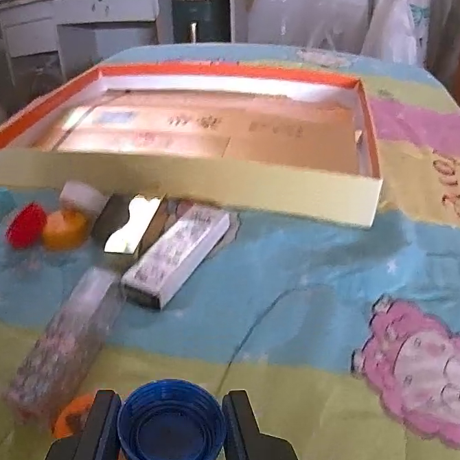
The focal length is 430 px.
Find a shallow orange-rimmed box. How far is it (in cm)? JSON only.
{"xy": [318, 193], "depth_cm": 23.9}
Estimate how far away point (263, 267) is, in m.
0.222
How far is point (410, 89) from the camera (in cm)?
46.0
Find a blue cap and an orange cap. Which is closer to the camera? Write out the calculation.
Blue cap: pixel (173, 428), depth ~ 11.1 cm
Orange cap: pixel (66, 227), depth ~ 25.0 cm
Depths: 11.1 < 25.0
Closer: blue cap
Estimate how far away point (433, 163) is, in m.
0.304
